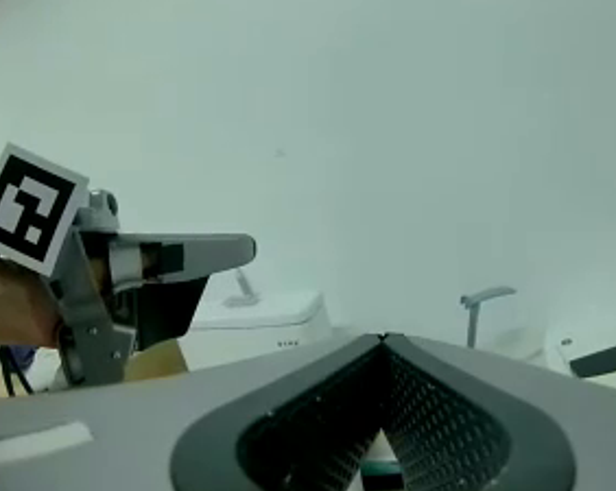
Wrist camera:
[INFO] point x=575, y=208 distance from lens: 0.578 metres.
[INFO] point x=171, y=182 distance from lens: 0.925 metres.
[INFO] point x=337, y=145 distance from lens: 0.733 metres.
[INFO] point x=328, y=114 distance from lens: 0.722 metres.
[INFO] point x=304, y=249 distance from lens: 0.828 metres.
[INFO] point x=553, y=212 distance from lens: 0.599 metres.
